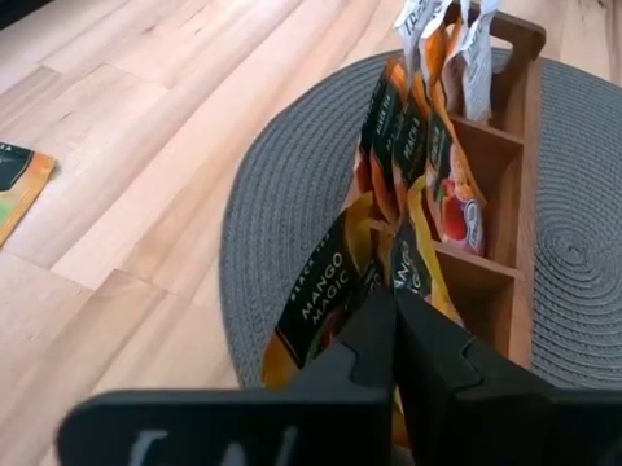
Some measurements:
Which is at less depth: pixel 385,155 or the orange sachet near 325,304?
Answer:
the orange sachet near 325,304
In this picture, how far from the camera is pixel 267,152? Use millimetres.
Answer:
238 mm
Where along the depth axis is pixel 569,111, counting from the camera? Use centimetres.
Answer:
28.8 cm
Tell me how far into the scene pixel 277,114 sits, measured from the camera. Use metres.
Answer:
0.256 m
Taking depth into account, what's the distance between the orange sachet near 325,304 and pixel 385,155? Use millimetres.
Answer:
64 mm
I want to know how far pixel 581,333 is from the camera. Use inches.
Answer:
7.6 in
